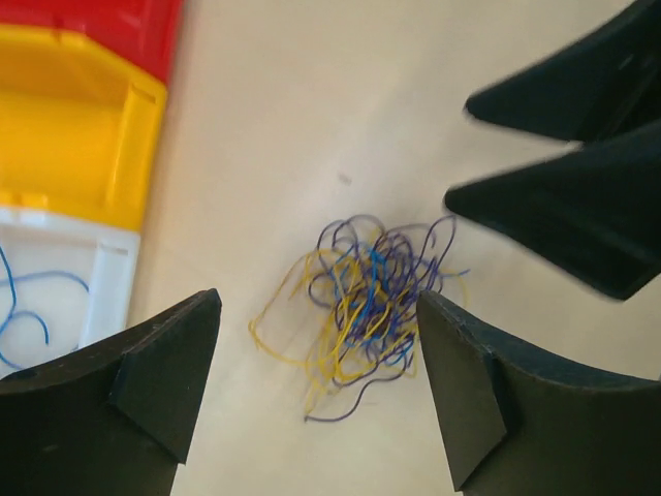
The correct sideways move for the gripper to line up with the red bin at 134,28 is to the left.
Looking at the image, the yellow bin at 81,111 is positioned relative to the red bin at 134,28 in this vertical direction: down.
Direction to move the gripper sideways, toward the yellow bin at 81,111: left.
